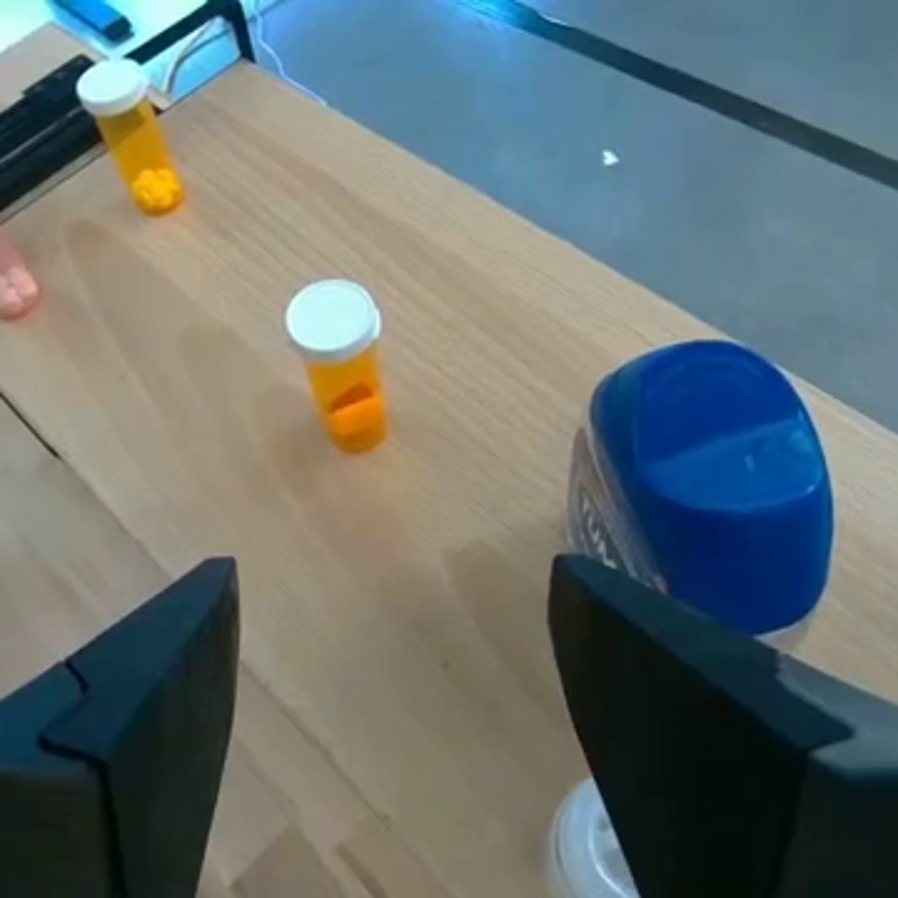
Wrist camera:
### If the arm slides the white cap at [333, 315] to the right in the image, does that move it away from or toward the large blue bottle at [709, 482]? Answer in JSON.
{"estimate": "toward"}

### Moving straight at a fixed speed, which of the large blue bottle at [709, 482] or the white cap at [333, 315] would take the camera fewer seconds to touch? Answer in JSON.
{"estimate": "the large blue bottle"}

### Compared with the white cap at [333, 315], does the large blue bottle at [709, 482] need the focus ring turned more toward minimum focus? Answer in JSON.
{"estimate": "yes"}

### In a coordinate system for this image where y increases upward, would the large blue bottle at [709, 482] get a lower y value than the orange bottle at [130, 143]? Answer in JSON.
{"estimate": "yes"}

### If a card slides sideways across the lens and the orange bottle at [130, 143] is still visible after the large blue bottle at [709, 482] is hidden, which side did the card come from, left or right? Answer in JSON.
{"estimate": "right"}

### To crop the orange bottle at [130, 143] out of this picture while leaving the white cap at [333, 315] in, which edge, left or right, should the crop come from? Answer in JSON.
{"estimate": "left"}

